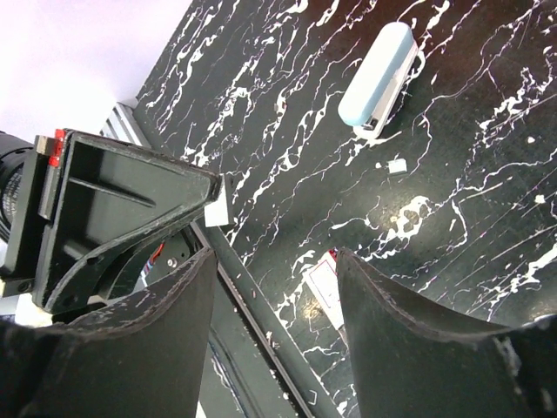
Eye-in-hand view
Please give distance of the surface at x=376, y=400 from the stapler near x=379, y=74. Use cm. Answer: 28.6 centimeters
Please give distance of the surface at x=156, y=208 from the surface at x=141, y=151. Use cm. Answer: 3.0 centimeters
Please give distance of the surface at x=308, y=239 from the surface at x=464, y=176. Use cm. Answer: 16.5 centimeters
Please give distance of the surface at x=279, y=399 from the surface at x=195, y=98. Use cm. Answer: 44.0 centimeters
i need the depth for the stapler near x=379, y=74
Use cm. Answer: 30.7 centimeters
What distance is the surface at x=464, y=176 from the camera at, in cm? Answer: 29.5 centimeters
